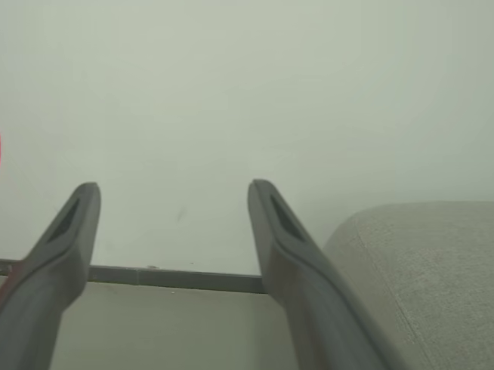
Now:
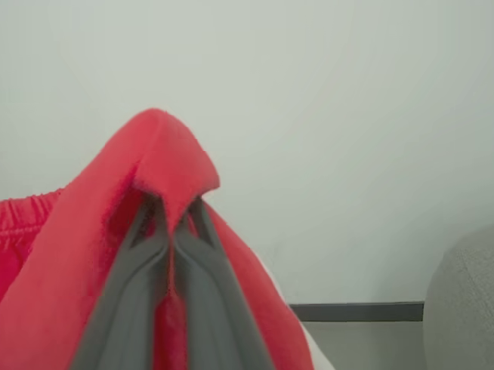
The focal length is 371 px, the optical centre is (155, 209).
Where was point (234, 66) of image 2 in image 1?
out of view
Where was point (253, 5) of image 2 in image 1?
out of view
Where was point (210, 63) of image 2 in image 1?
out of view
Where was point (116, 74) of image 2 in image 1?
out of view
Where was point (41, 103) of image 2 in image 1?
out of view
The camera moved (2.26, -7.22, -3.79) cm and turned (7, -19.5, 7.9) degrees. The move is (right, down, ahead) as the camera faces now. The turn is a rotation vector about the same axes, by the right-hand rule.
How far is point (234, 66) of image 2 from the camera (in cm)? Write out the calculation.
In image 1: out of view, so can't triangulate
Estimated depth ≈ 65.0 cm
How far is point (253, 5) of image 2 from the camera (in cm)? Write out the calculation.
In image 1: out of view, so can't triangulate
Estimated depth ≈ 59.8 cm
